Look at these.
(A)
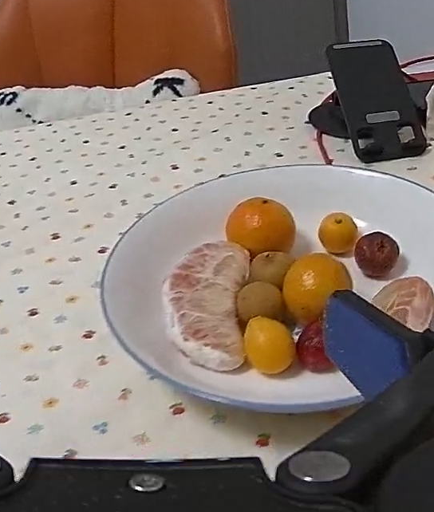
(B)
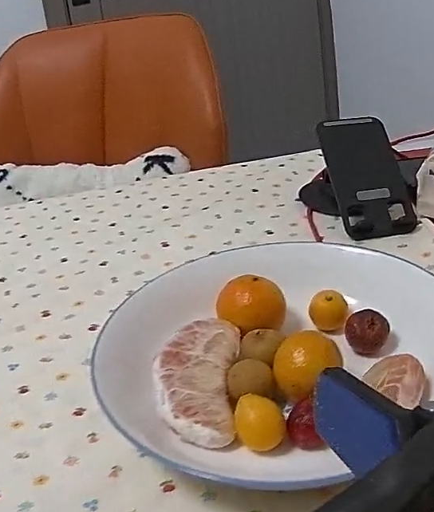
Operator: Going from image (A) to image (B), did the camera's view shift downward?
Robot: no
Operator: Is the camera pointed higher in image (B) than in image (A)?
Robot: yes
